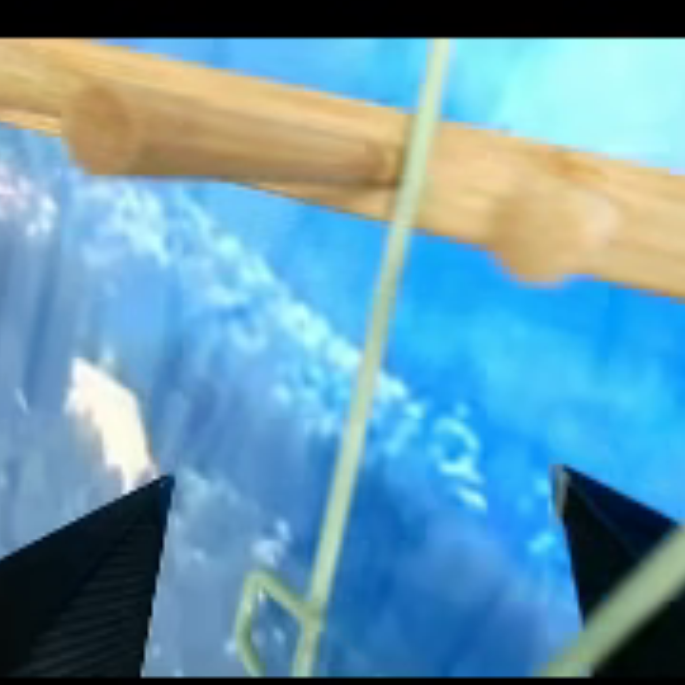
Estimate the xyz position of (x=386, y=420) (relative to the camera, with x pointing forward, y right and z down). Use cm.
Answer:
(17.8, 0.9, 1.5)

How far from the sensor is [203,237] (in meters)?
0.186

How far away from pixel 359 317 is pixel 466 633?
65 mm

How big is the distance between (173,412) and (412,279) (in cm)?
6.0

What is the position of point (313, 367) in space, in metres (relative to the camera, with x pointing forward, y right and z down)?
(0.181, -0.006, 0.005)

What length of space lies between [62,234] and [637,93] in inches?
4.70

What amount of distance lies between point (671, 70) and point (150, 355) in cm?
11.4

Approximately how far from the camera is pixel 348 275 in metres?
0.177

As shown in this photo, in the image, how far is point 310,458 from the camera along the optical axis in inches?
7.22

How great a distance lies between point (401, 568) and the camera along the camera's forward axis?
0.590ft

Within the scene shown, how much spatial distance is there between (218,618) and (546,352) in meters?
0.091

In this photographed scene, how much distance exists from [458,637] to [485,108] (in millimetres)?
100

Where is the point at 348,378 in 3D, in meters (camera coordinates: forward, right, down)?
(0.179, 0.001, 0.007)

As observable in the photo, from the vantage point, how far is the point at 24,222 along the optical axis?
20.1 cm

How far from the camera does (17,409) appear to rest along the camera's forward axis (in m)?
0.208

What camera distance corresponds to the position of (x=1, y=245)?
8.04 inches

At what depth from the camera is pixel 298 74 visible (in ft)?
0.574

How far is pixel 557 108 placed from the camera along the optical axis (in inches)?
6.28
